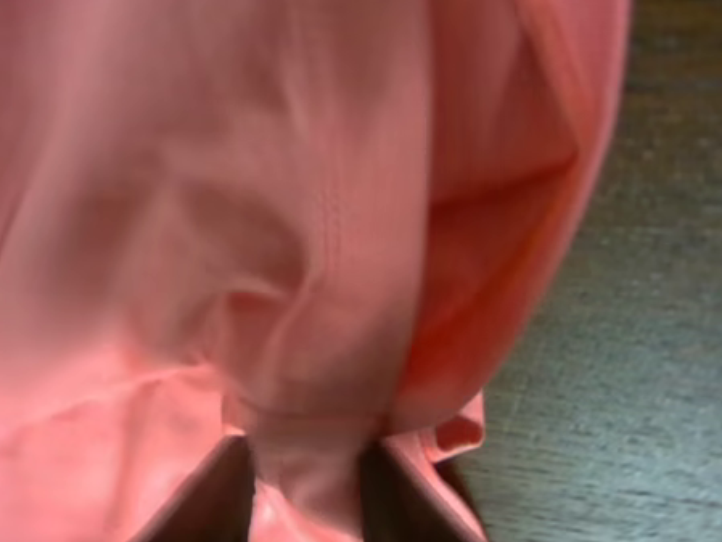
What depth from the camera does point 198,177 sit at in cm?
9.3

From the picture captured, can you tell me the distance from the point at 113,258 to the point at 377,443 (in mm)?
62

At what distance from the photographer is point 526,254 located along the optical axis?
0.303 ft

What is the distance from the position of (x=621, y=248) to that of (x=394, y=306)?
0.132 feet

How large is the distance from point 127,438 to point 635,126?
0.115m

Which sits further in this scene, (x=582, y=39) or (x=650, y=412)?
(x=650, y=412)

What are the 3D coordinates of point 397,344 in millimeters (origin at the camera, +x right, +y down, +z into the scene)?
(6, 13, 93)

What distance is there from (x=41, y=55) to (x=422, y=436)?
101 mm

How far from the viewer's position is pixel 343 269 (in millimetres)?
91

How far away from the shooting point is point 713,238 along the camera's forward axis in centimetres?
9.2

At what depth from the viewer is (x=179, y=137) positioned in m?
0.090

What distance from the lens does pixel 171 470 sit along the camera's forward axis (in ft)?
0.366

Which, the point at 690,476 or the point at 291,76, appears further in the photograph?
the point at 690,476

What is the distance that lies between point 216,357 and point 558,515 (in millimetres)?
78

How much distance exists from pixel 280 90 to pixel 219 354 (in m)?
0.049

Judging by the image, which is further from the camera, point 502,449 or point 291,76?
point 502,449

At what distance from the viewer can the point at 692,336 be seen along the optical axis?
97mm

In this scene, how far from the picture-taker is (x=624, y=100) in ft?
0.287

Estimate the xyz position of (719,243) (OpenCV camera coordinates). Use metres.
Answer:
(0.058, -0.005, 0.092)

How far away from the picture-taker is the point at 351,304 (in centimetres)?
9.1

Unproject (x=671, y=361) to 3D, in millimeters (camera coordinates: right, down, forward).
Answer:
(55, 16, 99)
